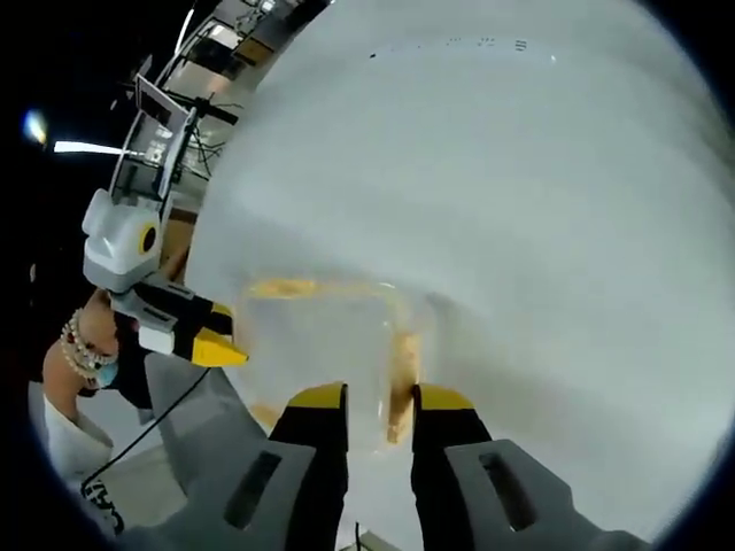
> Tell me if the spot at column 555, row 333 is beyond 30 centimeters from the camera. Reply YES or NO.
NO.
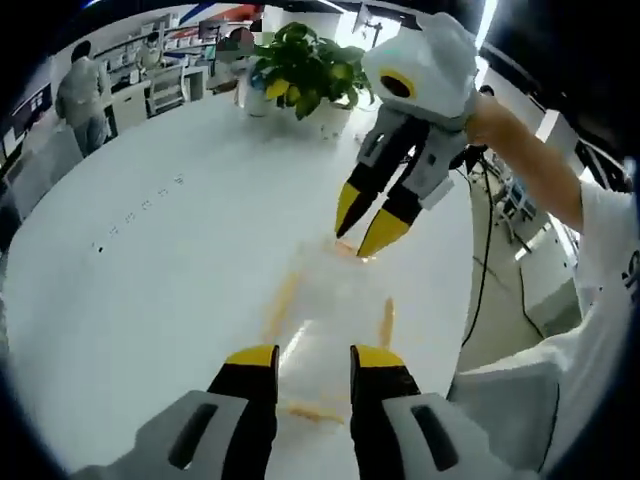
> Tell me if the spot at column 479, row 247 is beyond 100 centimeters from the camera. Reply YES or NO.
YES.
